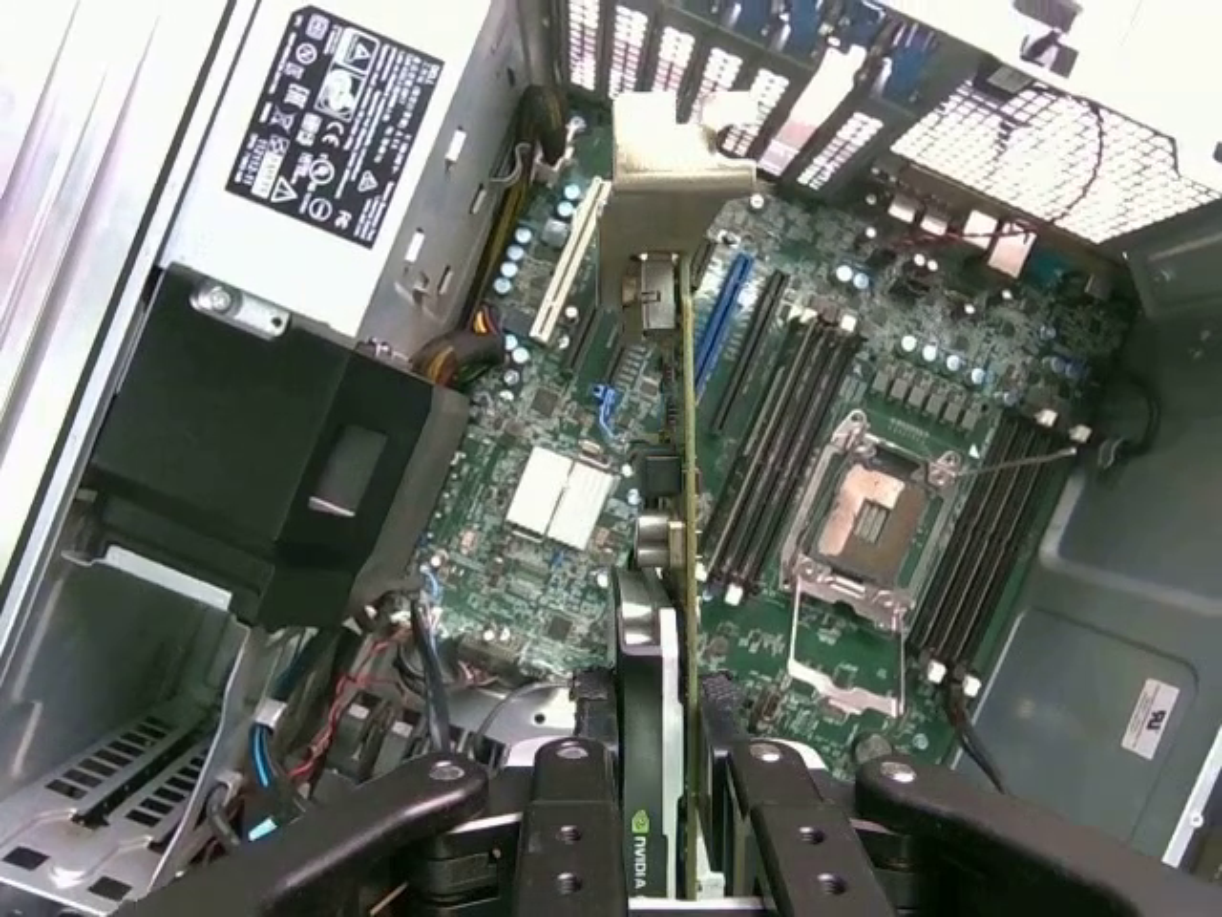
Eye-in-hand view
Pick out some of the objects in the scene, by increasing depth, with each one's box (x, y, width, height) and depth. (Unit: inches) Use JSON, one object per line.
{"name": "red cable", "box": [288, 640, 105, 143], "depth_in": 12.4}
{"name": "black memory slot", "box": [706, 323, 113, 254], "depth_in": 14.5}
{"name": "blue expansion slot", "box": [695, 254, 59, 143], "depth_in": 15.1}
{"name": "black memory slot", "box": [710, 271, 80, 163], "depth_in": 15.3}
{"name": "black memory slot", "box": [720, 327, 116, 254], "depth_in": 15.4}
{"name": "black memory slot", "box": [735, 336, 124, 250], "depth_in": 15.4}
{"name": "green motherboard", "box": [420, 117, 708, 657], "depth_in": 15.5}
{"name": "metal CPU socket", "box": [783, 411, 177, 221], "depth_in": 15.6}
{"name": "black memory slot", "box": [943, 434, 115, 229], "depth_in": 15.7}
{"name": "black memory slot", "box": [909, 418, 113, 235], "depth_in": 15.7}
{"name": "black memory slot", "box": [930, 424, 105, 239], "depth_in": 15.7}

